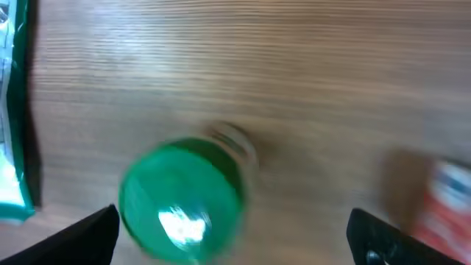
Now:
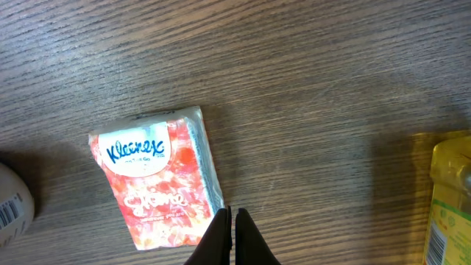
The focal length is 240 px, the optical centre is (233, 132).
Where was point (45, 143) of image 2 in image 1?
[288, 140]
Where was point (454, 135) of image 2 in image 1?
out of view
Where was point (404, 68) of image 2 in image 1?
out of view
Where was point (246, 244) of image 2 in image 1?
on the gripper
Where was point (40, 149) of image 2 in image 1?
[281, 142]
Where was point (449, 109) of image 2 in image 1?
out of view
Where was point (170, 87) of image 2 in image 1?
[416, 137]
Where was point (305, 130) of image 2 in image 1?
out of view
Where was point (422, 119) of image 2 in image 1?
out of view
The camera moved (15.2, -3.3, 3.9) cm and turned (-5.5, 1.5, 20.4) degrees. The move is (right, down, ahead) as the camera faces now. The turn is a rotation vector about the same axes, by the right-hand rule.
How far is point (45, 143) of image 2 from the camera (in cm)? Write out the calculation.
Match in image 1: (288, 140)
Lens distortion: small
Without the rotation = (288, 140) rotated by (5.5, -1.5, -20.4) degrees = (277, 99)
Shift in x = 277 - 45 = 232 px
Pixels from centre = 277 - 233 = 44 px
Depth = (focal length × move right - pixels from centre × move ahead) / shift = (240 × 15.2 - 44 × 3.9) / 232 = (3648 - 171.6) / 232 = 3476.4 / 232 = 15.0 cm
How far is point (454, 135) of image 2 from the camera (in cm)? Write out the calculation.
Match in image 1: out of view, so can't triangulate
Estimated depth ≈ 12.9 cm
